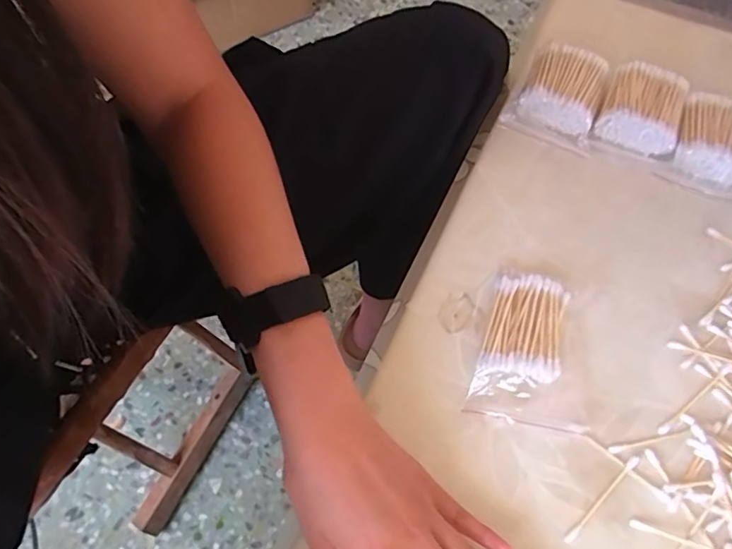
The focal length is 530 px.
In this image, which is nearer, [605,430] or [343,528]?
[343,528]

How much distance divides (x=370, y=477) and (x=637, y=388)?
196 mm

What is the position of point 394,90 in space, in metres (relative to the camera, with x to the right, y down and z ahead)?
(0.023, -0.150, 0.430)

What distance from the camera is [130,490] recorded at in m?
0.684

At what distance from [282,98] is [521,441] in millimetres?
313

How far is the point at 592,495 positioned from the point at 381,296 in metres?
0.348

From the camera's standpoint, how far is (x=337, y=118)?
0.433 m

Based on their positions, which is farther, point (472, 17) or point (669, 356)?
point (472, 17)

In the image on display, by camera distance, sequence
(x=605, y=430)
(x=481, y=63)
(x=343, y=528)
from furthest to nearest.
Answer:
(x=481, y=63) > (x=605, y=430) > (x=343, y=528)

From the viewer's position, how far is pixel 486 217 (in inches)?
16.06

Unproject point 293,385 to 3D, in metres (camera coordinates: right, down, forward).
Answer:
(-0.039, 0.059, 0.280)

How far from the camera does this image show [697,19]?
517mm

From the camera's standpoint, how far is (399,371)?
1.158ft

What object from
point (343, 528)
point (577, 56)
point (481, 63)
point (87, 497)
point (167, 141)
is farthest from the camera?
point (87, 497)

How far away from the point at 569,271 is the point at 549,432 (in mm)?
115

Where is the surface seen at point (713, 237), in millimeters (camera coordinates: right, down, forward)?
(262, -28, 405)

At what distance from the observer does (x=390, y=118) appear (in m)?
0.433

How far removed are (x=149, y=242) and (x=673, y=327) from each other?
411 millimetres

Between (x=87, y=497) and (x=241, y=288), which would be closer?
(x=241, y=288)

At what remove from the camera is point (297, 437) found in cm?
27.9

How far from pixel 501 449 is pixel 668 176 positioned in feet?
0.856

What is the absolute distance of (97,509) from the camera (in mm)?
672

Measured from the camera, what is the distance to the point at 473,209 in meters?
0.411
